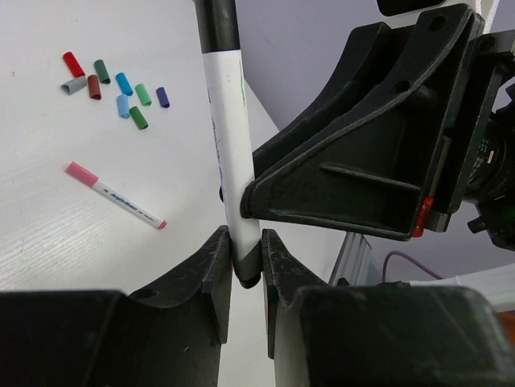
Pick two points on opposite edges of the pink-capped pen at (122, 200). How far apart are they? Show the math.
Real span ≈ 12.2 cm
Opposite edges: (69, 166), (164, 227)
Apparent span = √((164 − 69)² + (227 − 166)²) = 113 px
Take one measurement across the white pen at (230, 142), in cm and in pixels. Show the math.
Real span ≈ 1.2 cm
Opposite edges: (216, 145), (249, 140)
Apparent span = √((249 − 216)² + (145 − 140)²) = 33 px
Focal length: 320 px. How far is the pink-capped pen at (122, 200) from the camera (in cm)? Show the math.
Depth = focal length × real span / apparent span = 320 × 12.2 / 113 = 34.5 cm
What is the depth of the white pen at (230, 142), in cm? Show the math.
Depth = focal length × real span / apparent span = 320 × 1.2 / 33 = 11.6 cm
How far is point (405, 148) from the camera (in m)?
0.146
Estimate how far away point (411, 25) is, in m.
0.161
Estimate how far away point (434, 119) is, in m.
0.138
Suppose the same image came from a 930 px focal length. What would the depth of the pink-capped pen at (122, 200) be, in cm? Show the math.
Depth = focal length × real span / apparent span = 930 × 12.2 / 113 = 100.4 cm
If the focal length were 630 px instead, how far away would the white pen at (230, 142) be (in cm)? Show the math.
Depth = focal length × real span / apparent span = 630 × 1.2 / 33 = 22.9 cm
